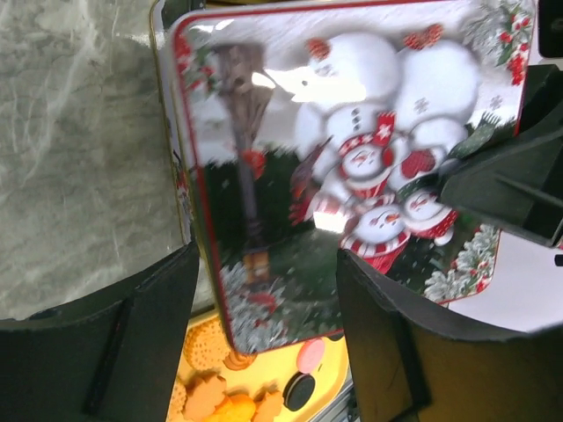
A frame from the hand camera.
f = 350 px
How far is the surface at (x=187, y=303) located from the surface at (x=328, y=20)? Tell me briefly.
I get 13 cm.
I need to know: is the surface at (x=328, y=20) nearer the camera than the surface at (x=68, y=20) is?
Yes
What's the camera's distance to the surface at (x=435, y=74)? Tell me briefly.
16 cm from the camera.
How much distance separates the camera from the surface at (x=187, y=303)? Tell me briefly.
Roughly 14 cm from the viewpoint.
